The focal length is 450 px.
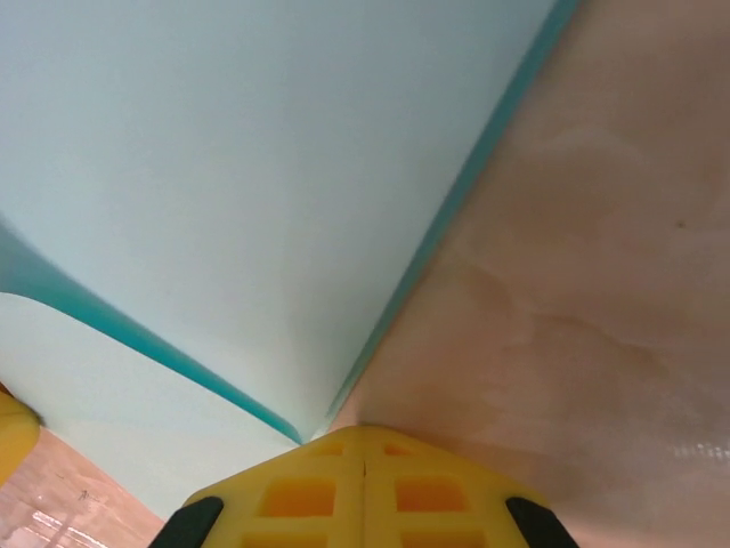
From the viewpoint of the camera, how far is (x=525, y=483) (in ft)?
0.270

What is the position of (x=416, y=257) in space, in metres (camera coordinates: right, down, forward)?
(0.008, -0.003, 0.069)

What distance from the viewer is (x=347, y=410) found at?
0.302 ft

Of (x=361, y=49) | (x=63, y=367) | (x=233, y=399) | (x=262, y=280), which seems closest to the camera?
(x=361, y=49)

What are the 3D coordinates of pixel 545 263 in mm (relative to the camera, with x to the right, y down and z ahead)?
(25, -2, 61)

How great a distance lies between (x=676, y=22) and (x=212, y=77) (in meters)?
0.059

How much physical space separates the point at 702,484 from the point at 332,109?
7.9 cm

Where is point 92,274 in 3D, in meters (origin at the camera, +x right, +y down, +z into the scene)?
(-0.064, -0.001, 0.104)

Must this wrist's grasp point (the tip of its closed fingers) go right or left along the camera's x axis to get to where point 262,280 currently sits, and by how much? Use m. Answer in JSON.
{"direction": "left", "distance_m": 0.020}

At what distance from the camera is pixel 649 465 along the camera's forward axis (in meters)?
0.070

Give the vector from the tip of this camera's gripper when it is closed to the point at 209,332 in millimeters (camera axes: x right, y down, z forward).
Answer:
(-35, -24, 4)

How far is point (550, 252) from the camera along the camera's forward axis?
0.061 metres

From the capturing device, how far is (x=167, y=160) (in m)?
0.079

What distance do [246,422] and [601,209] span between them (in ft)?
0.296

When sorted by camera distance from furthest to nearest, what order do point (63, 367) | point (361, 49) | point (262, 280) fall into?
point (63, 367) → point (262, 280) → point (361, 49)

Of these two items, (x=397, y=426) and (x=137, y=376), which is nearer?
(x=397, y=426)

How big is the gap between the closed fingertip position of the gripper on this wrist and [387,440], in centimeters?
1.2

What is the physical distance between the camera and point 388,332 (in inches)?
3.07

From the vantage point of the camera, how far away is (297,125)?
66 millimetres

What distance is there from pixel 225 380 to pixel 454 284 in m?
0.062

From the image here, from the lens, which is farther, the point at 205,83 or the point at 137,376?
the point at 137,376

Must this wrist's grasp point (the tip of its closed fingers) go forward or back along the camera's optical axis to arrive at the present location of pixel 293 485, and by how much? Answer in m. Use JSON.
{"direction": "back", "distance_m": 0.023}

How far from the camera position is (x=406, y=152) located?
0.062 metres

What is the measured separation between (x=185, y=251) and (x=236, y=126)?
30 mm

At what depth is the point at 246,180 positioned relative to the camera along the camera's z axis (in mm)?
74

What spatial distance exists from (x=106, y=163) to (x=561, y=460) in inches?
3.91
